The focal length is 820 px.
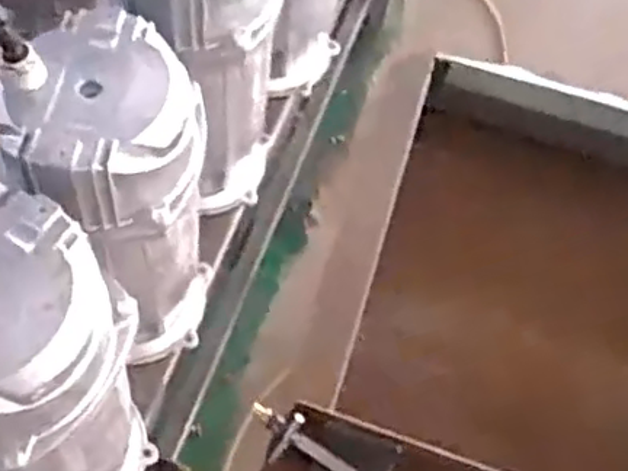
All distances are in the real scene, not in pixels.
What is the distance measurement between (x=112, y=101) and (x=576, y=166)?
0.68 m

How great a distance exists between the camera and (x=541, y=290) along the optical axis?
1068mm

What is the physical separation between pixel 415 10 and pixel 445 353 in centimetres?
126.7

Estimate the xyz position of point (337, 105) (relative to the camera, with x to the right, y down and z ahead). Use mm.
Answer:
(50, -293, 1856)

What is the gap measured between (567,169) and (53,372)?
2.486ft

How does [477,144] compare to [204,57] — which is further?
[477,144]

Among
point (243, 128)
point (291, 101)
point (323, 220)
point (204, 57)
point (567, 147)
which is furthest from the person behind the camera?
point (323, 220)

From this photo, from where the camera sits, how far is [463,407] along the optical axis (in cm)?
113.5

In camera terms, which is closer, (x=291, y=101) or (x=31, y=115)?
(x=31, y=115)

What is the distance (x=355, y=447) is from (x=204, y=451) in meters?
0.92

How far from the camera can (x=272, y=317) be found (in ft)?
5.19

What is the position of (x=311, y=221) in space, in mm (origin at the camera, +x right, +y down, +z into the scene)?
(-8, -29, 1686)

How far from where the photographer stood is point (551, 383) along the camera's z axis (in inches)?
43.79

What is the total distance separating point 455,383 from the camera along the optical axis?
3.717 ft

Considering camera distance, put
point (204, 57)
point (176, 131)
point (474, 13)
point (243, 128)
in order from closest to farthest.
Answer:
1. point (176, 131)
2. point (204, 57)
3. point (243, 128)
4. point (474, 13)

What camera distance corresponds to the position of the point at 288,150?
5.161 ft

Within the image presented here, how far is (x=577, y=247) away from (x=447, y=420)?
0.29m

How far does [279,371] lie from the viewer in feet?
5.14

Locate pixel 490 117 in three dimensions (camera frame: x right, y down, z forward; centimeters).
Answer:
(20.2, -13.9, 99.3)

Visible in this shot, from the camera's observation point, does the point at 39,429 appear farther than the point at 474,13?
No

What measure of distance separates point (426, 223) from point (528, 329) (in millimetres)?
184

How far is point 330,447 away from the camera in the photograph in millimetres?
666

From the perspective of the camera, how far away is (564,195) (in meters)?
1.01
